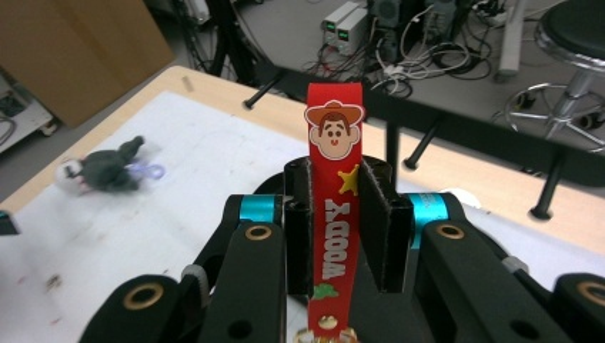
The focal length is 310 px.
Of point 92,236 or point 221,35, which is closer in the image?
point 92,236

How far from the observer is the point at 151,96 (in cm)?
64.0

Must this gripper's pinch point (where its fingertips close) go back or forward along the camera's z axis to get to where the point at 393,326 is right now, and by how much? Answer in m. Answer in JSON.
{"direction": "forward", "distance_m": 0.181}

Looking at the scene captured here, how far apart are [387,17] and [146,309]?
1555 mm

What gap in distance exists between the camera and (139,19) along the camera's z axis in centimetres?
170.3

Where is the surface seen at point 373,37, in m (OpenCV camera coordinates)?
(0.344, -0.646, 1.502)

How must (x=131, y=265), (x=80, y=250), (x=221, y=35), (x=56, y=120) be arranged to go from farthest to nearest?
(x=56, y=120) > (x=221, y=35) > (x=80, y=250) > (x=131, y=265)

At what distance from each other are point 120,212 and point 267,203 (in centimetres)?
44.4

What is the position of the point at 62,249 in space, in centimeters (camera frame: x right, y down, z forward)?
(-33.3, 10.9, 42.6)

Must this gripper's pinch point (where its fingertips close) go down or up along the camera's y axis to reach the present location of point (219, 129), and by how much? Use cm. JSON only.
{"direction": "up", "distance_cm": 7.5}

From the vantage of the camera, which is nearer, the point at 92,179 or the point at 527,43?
the point at 92,179

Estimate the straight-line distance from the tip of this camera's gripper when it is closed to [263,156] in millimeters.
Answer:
352

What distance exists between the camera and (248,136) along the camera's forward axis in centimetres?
48.7

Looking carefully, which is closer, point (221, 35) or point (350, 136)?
point (350, 136)

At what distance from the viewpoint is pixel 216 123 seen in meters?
0.522

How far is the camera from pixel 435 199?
0.081m

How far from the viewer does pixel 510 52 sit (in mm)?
1318

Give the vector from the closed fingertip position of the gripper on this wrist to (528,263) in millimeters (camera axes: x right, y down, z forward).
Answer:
(215, 85, 191)

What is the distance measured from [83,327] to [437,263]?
0.433 m

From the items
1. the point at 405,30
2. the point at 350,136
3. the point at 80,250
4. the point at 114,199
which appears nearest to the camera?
the point at 350,136

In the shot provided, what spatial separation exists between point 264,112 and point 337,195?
45.0 cm

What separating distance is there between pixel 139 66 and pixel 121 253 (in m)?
1.736

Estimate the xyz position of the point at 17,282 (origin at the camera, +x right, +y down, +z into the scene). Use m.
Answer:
(-0.376, 0.147, 0.409)

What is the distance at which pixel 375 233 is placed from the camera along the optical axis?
0.082m

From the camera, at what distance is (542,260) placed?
30.3 cm

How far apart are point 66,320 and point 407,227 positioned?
17.64 inches

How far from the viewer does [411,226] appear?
7.4 centimetres
